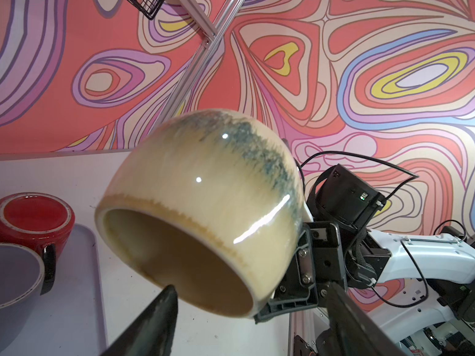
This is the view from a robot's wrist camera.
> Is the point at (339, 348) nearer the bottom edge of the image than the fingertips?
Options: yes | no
yes
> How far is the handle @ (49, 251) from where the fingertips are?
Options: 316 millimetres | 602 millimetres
316 millimetres
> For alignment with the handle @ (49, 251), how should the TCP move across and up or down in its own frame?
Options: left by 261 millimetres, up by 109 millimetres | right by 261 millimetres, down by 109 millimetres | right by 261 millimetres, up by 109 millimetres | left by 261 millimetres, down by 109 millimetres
left by 261 millimetres, down by 109 millimetres
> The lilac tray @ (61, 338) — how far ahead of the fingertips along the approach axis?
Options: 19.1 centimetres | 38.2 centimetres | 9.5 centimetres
9.5 centimetres
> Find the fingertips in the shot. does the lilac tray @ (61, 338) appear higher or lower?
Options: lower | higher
lower
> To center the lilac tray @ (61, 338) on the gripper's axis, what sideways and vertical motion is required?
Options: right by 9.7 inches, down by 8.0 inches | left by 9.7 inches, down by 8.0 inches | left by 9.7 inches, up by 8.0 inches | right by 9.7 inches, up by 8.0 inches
left by 9.7 inches, down by 8.0 inches
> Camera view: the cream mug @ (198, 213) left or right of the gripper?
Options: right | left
left
